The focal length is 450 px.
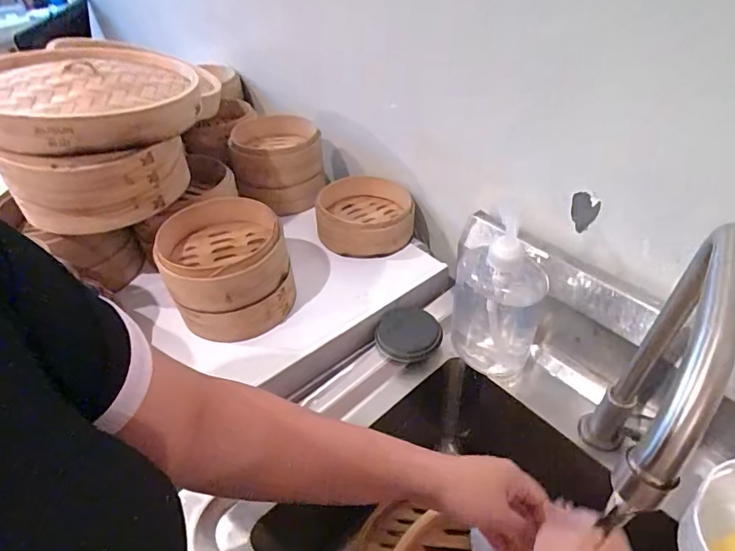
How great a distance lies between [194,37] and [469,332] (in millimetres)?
974

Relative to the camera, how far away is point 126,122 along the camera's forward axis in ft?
1.540

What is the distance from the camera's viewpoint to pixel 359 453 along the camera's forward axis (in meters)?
0.345

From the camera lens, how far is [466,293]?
0.494 meters

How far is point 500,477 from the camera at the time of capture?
361 mm

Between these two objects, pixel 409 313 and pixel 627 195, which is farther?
pixel 409 313

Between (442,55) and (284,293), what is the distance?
31.0 centimetres

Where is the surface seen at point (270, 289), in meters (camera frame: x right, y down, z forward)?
(-0.113, 0.017, 0.524)

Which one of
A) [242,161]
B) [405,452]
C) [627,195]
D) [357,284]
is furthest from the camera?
[242,161]

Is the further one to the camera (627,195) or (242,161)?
(242,161)

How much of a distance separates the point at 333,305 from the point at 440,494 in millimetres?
289

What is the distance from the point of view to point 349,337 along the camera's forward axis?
55.7cm

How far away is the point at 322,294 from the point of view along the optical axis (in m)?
0.606

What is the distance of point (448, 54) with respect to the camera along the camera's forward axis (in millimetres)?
429

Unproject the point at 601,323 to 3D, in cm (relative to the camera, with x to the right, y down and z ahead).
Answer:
(24.4, 5.0, 47.0)

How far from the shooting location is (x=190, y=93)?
1.754 feet

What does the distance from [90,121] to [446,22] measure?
1.138 feet

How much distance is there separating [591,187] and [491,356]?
0.217 meters

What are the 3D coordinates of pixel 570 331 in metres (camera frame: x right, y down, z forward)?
(0.228, 0.063, 0.508)

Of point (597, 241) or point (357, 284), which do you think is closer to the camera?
point (597, 241)

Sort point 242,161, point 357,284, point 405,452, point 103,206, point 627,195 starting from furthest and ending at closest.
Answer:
1. point 242,161
2. point 357,284
3. point 103,206
4. point 627,195
5. point 405,452

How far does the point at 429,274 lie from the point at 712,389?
441 mm

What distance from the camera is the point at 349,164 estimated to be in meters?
0.827
